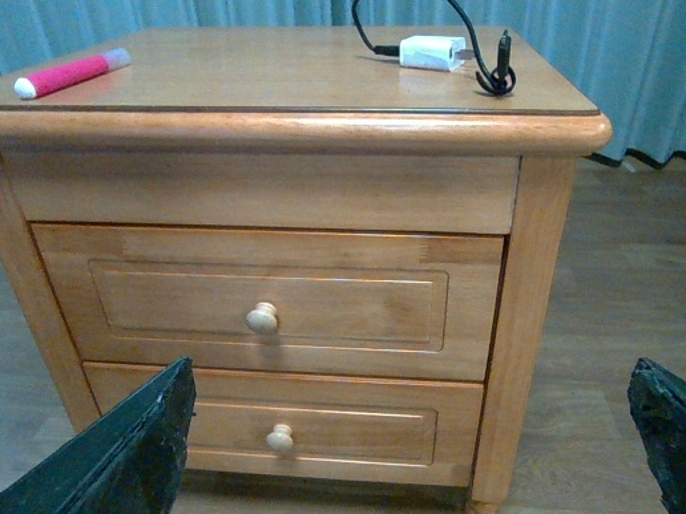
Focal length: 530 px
Input: depth from camera for the spot at 499,247
Output: 38.4 centimeters.
Input: How far is it from the spot at 277,505 over to the spot at 499,247?
Output: 44.3 centimeters.
Input: Which one is more in the foreground, the spot at 456,407 or the spot at 262,512?
Output: The spot at 456,407.
Input: How far does the spot at 516,227 sit from the spot at 456,407?
Output: 18.6 centimeters.
Input: Tell me: the spot at 116,154 or the spot at 277,505, which is nearer the camera?
Output: The spot at 116,154.
Input: Range to the spot at 592,21?
Output: 132.8 centimeters.
Input: Estimate how far from the lens the spot at 516,227 is.
Output: 37.1 centimeters.
